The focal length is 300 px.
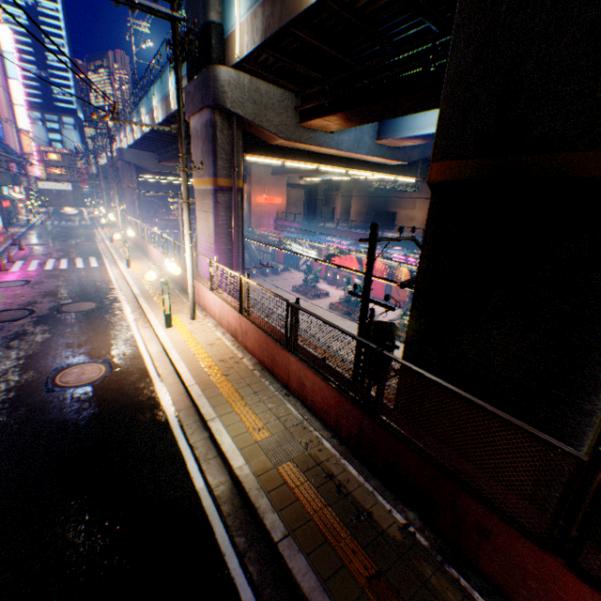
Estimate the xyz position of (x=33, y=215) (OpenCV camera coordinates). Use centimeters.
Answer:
(-4084, -1299, 4594)

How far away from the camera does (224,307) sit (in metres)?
9.95

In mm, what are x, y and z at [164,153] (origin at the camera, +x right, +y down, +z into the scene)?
(-16256, -17606, 36000)

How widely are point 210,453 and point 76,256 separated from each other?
21620mm

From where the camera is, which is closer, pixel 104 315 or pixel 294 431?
pixel 294 431

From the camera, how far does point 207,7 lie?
1183 centimetres

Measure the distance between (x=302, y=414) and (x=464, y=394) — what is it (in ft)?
12.1

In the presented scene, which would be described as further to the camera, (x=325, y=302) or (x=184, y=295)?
(x=325, y=302)

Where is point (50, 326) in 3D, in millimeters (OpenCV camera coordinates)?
(-8614, 889, 10344)

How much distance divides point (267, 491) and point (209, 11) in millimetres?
16347

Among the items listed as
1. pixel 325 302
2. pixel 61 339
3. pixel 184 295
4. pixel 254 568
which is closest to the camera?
pixel 254 568

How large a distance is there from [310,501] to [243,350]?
16.4 ft

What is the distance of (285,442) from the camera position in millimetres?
5680

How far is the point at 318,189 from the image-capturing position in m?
55.0

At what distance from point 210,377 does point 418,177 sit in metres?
22.0

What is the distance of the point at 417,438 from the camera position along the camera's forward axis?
4586mm

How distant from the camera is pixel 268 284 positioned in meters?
38.6

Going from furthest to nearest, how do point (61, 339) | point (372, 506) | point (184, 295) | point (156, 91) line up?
point (156, 91) → point (184, 295) → point (61, 339) → point (372, 506)

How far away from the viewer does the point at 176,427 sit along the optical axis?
6180mm

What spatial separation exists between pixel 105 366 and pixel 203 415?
380cm

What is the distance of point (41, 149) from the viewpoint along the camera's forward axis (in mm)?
66625

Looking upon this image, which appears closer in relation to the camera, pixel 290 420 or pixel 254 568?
pixel 254 568

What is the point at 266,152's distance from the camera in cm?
1546
